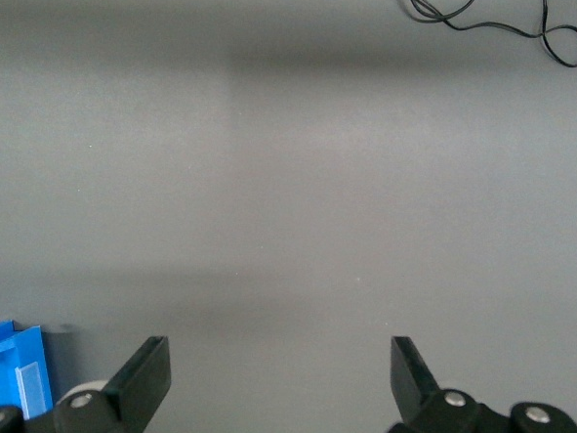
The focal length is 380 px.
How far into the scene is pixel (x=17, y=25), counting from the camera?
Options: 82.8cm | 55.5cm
55.5cm
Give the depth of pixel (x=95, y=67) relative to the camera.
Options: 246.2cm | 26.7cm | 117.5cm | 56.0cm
56.0cm
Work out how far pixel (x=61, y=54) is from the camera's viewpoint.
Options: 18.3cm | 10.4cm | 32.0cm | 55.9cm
55.9cm
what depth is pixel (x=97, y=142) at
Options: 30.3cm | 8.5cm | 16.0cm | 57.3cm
57.3cm
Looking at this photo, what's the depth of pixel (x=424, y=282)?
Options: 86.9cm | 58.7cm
58.7cm
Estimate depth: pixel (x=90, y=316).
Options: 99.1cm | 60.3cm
60.3cm
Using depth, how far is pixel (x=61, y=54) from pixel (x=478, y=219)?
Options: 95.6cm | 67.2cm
67.2cm
